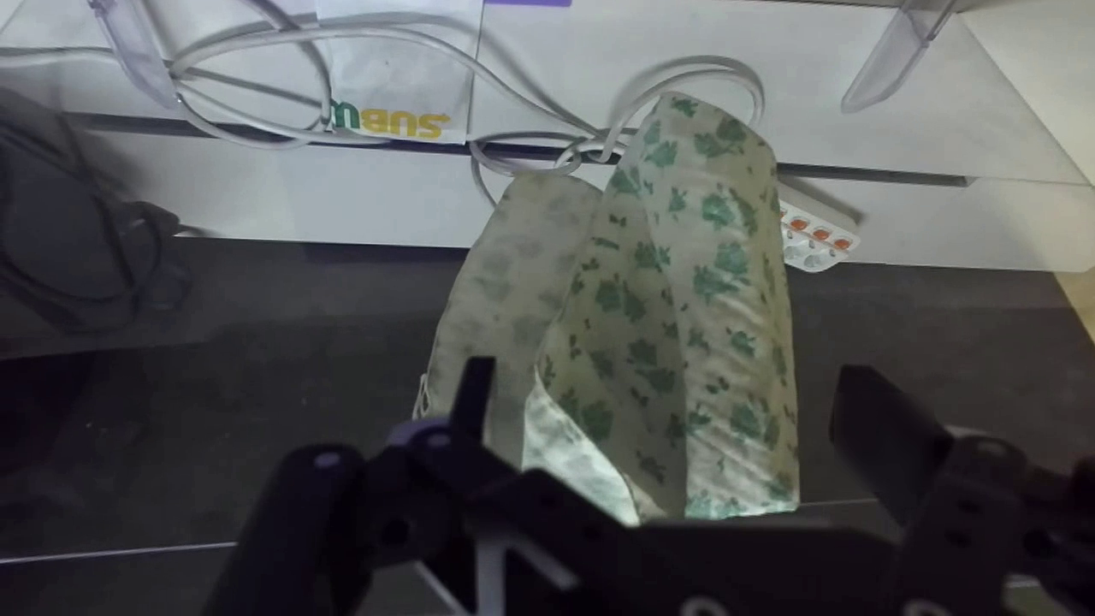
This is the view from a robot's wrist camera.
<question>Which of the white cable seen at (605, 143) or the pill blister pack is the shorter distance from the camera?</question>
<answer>the white cable</answer>
